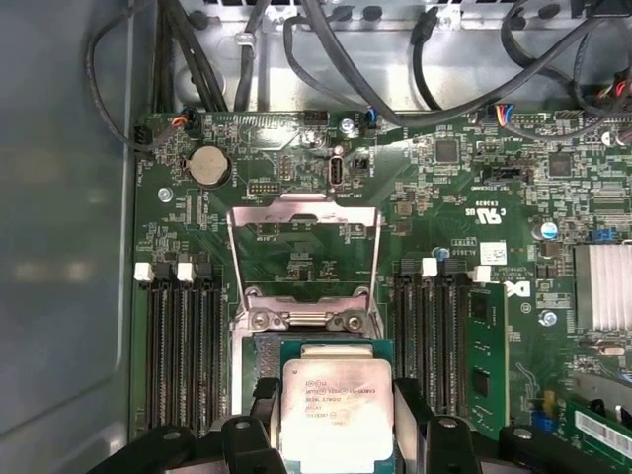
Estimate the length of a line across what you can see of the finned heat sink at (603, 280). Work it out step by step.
True size ~ 4.1 cm
Endpoints: (603, 244), (603, 331)
Size in pixels = 331 - 244 = 87 px
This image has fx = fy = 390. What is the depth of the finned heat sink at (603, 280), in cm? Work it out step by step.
Distance = focal length * true size / size in pixels = 390 * 4.1 / 87 = 18.4 cm
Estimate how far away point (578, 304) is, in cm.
19.4
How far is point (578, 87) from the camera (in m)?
0.20
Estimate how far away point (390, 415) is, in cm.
15.2
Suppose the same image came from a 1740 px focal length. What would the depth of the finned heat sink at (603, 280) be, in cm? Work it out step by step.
Distance = focal length * true size / size in pixels = 1740 * 4.1 / 87 = 82.0 cm
